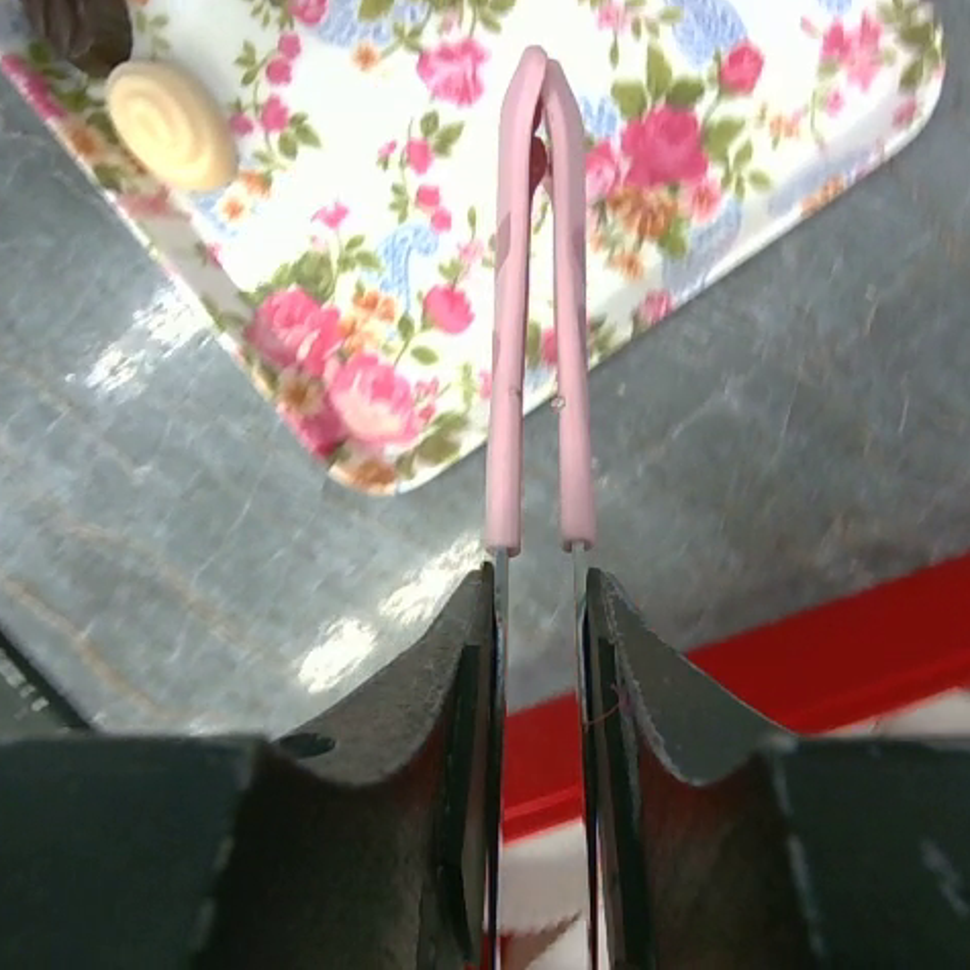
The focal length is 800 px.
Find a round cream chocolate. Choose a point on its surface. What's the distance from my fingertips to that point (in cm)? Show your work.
Where the fingertips would meet: at (542, 593), depth ≈ 14.9 cm
Round cream chocolate: at (164, 113), depth ≈ 21.5 cm
Ahead = object depth - fingertip depth = 21.5 - 14.9 = 6.6 cm
Right of the fingertips ≈ -10.3 cm
Down from the fingertips ≈ -12.1 cm
Straight-line distance = √(ahead² + right² + down²) = √(6.6² + (-10.3)² + (-12.1)²) = 17.2 cm
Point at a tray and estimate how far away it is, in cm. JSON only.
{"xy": [736, 107], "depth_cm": 23.0}
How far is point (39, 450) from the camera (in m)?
0.255
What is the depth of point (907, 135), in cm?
21.8
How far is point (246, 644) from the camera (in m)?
0.273
